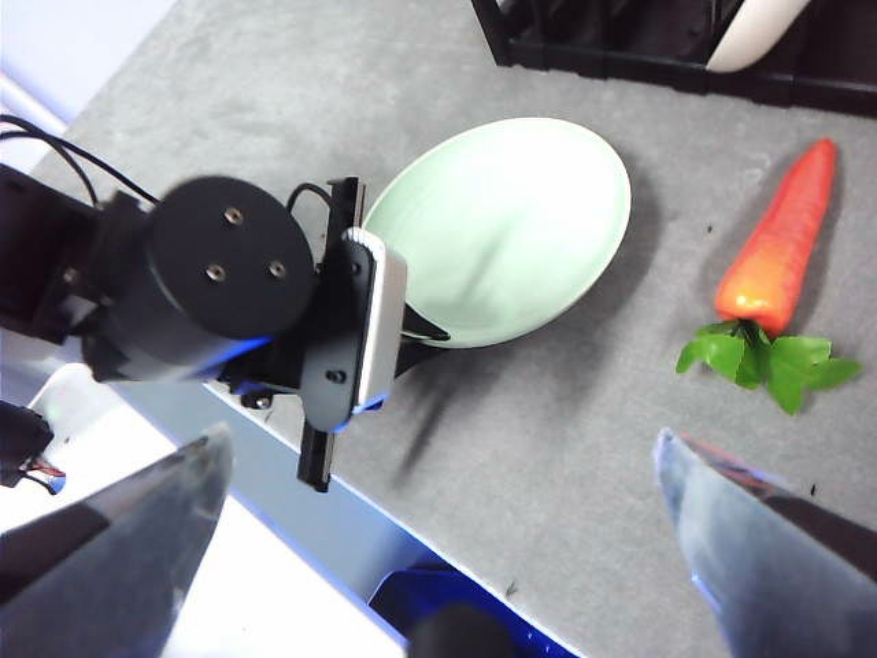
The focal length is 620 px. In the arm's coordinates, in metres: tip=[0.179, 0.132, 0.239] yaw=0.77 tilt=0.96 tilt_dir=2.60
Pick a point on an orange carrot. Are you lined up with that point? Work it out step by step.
Orange carrot: pixel (783, 247)
Going straight down, the gripper lands at: (596, 597)
Gap right in the picture ~ 0.123 m
Gap up in the picture ~ 0.162 m
Picture right, in the arm's axes = (cos(yaw), sin(yaw)) = (cos(0.77), sin(0.77)) = (0.718, 0.696)
Picture up, in the arm's axes = (-sin(yaw), cos(yaw)) = (-0.696, 0.718)
Move = gap right * picture right + gap up * picture up = 0.123 * (0.718, 0.696) + 0.162 * (-0.696, 0.718) = (-0.024, 0.202) m
New position = tip + move = (0.179, 0.132) + (-0.024, 0.202) = (0.155, 0.334) m
Length of the move = sqrt((-0.024)**2 + 0.202**2) = 0.203 m
Lined up (within 0.02 m)? 0.203 >= 0.02, so no
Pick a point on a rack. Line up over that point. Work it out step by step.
Rack: pixel (615, 55)
Going straight down, the gripper lands at: (596, 597)
Gap right in the picture ~ 0.062 m
Gap up in the picture ~ 0.357 m
Picture right, in the arm's axes = (cos(yaw), sin(yaw)) = (cos(0.77), sin(0.77)) = (0.718, 0.696)
Picture up, in the arm's axes = (-sin(yaw), cos(yaw)) = (-0.696, 0.718)
Move = gap right * picture right + gap up * picture up = 0.062 * (0.718, 0.696) + 0.357 * (-0.696, 0.718) = (-0.204, 0.299) m
New position = tip + move = (0.179, 0.132) + (-0.204, 0.299) = (-0.025, 0.431) m
Length of the move = sqrt((-0.204)**2 + 0.299**2) = 0.362 m
Already lined up (within 0.02 m)? 0.362 >= 0.02, so no
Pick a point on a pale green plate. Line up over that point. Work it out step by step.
Pale green plate: pixel (507, 220)
Going straight down, the gripper lands at: (596, 597)
Gap right in the picture ~ -0.032 m
Gap up in the picture ~ 0.253 m
Picture right, in the arm's axes = (cos(yaw), sin(yaw)) = (cos(0.77), sin(0.77)) = (0.718, 0.696)
Picture up, in the arm's axes = (-sin(yaw), cos(yaw)) = (-0.696, 0.718)
Move = gap right * picture right + gap up * picture up = -0.032 * (0.718, 0.696) + 0.253 * (-0.696, 0.718) = (-0.199, 0.159) m
New position = tip + move = (0.179, 0.132) + (-0.199, 0.159) = (-0.020, 0.291) m
Length of the move = sqrt((-0.199)**2 + 0.159**2) = 0.255 m
Already lined up (within 0.02 m)? 0.255 >= 0.02, so no
